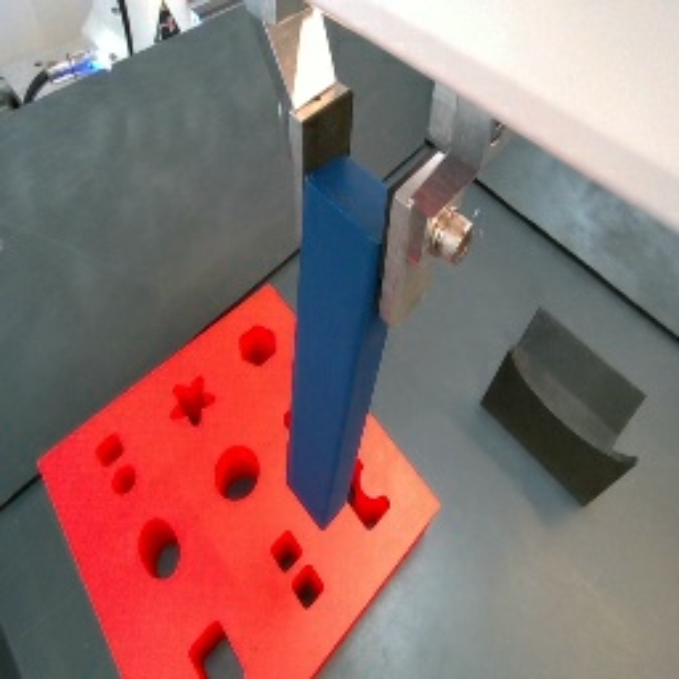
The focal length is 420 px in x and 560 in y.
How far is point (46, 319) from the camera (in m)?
0.360
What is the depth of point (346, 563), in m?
0.309
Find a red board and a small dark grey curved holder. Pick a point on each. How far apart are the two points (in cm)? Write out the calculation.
Red board: pixel (133, 478), depth ≈ 34.4 cm
Small dark grey curved holder: pixel (563, 399), depth ≈ 44.3 cm
Gap in the image plane ≈ 41.6 cm
Depth gap = 44.3 - 34.4 = 9.9 cm
Straight-line distance = √(gap in the image plane² + depth gap²) = √(41.6² + 9.9²) = 42.8 cm
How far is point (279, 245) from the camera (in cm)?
49.7
